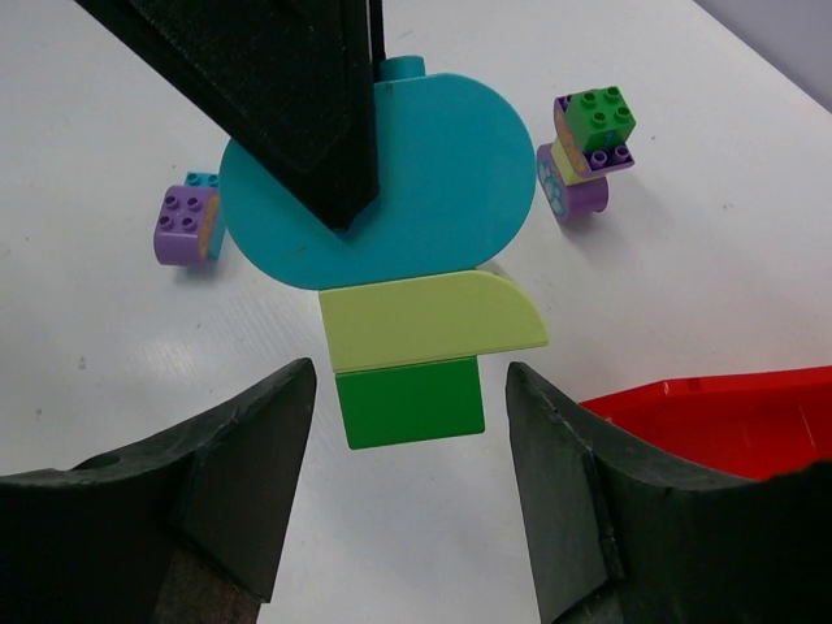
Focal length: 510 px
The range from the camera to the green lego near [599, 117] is 0.315 meters.
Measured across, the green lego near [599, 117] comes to 0.036 meters.
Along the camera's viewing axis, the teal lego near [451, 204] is 0.100 meters out.
